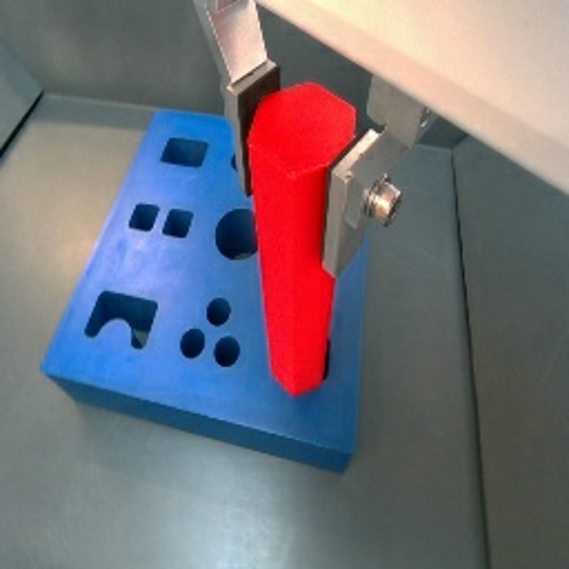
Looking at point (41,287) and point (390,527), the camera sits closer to point (390,527).
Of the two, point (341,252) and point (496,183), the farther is point (496,183).
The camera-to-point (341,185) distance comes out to 0.11 m.
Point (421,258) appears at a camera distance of 0.34 m.
